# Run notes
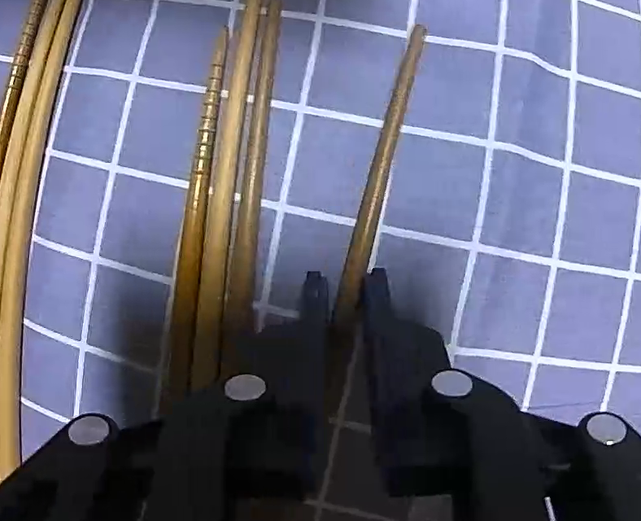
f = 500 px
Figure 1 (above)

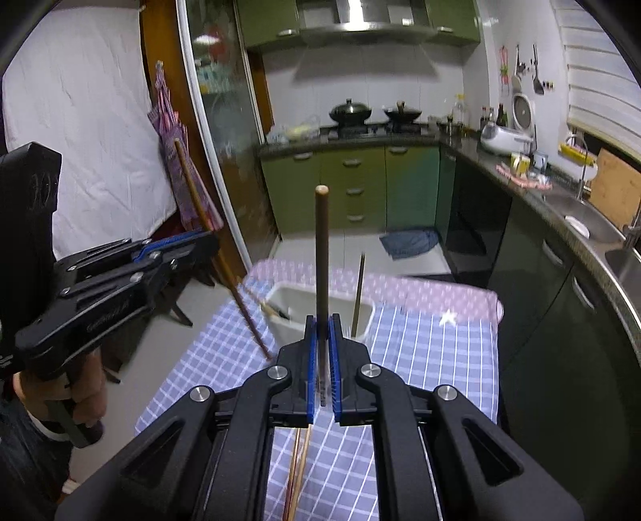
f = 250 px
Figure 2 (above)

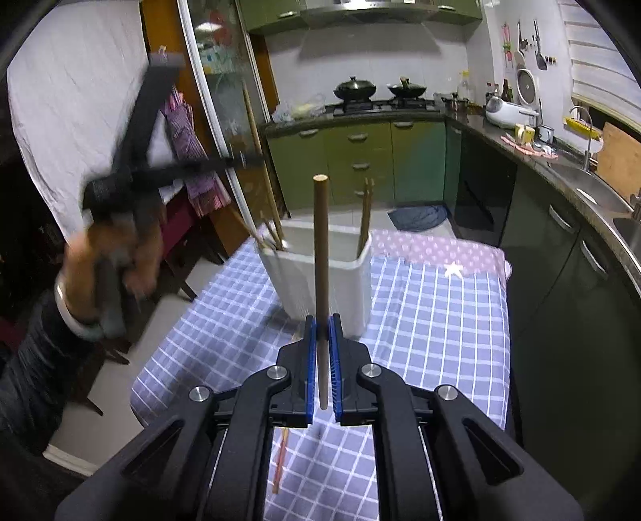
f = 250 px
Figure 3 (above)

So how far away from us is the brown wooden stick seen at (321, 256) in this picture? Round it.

Looks like 10 centimeters.

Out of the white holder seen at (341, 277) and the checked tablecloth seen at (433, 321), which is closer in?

The white holder, I think.

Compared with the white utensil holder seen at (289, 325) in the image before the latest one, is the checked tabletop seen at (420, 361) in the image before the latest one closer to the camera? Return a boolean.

False

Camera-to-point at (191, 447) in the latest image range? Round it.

Somewhere near 5 centimeters.

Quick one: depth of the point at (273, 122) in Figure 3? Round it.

About 168 centimeters.

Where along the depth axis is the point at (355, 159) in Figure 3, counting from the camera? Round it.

The camera is 164 centimeters from the point at (355, 159) in Figure 3.

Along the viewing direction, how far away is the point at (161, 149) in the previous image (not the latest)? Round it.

104 centimeters from the camera.

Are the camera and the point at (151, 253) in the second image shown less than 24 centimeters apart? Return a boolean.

True

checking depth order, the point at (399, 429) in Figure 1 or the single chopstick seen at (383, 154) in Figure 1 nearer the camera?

Looks like the point at (399, 429) in Figure 1.

